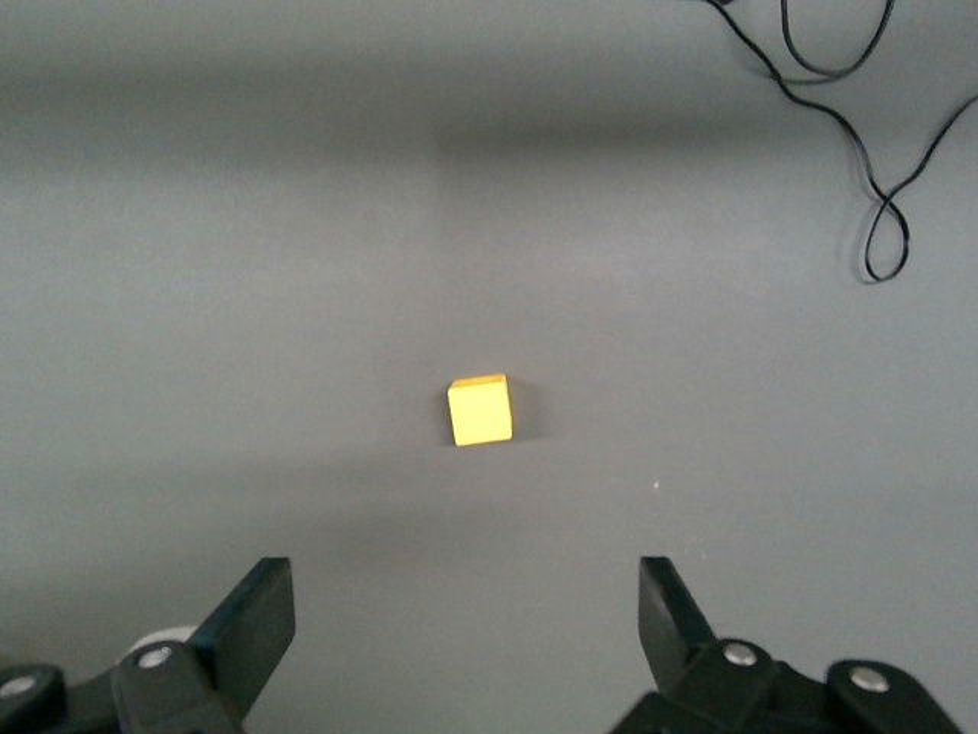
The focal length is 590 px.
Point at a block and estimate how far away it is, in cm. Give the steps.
Position in the image: (477, 398)
Edges: (476, 378), (484, 442)
Apparent span = sqrt((484 - 476)^2 + (442 - 378)^2) = 64 px
Actual span: about 5.6 cm
Distance from the camera = focal length * actual span / apparent span = 590 * 5.6 / 64 = 51.6 cm
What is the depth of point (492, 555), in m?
0.583
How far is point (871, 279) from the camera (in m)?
0.537
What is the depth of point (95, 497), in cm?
58.7
